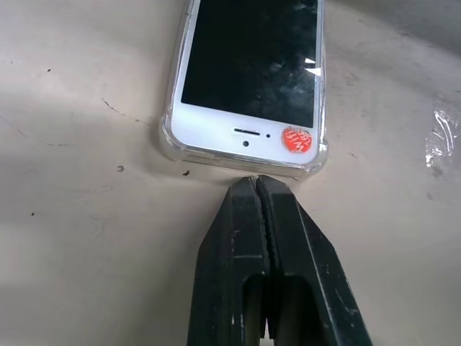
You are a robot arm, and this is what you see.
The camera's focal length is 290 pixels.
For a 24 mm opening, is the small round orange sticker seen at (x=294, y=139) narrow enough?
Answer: yes
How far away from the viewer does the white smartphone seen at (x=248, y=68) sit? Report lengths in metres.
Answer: roughly 0.107 m
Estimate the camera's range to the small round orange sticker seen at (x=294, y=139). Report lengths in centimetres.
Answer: roughly 10.4 cm
